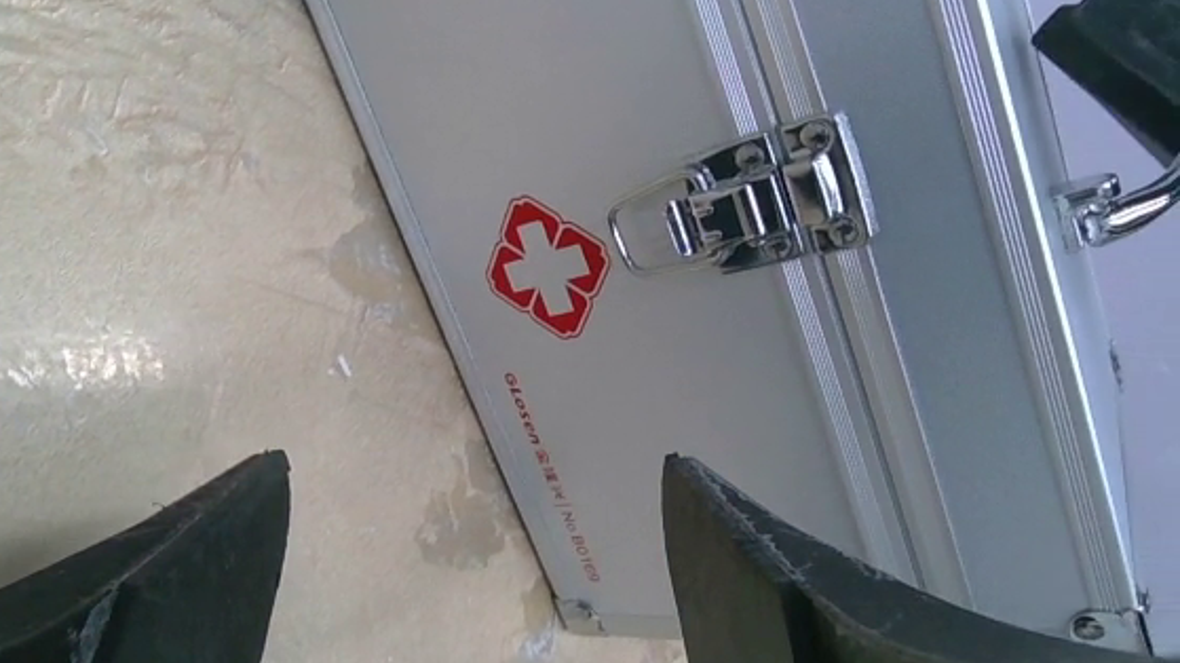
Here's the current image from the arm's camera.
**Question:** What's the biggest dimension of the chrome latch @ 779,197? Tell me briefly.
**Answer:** Looks like 6 cm.

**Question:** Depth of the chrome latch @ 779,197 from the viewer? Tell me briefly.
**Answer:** Maybe 18 cm.

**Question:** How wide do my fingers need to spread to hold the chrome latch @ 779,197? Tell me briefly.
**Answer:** Around 3 cm, I'd say.

